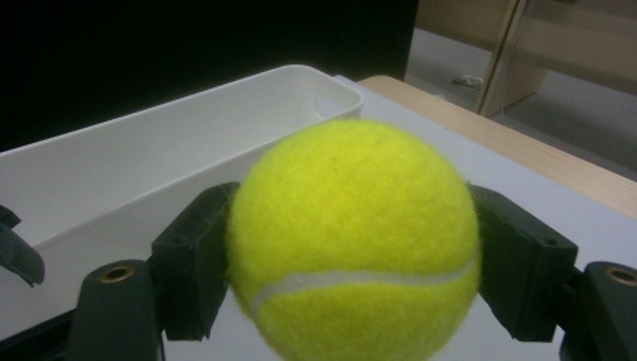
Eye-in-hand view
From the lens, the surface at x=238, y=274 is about 7.8 centimeters away.
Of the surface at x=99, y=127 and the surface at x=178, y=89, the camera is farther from the surface at x=178, y=89.
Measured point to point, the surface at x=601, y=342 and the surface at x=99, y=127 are 26.6 centimeters apart.
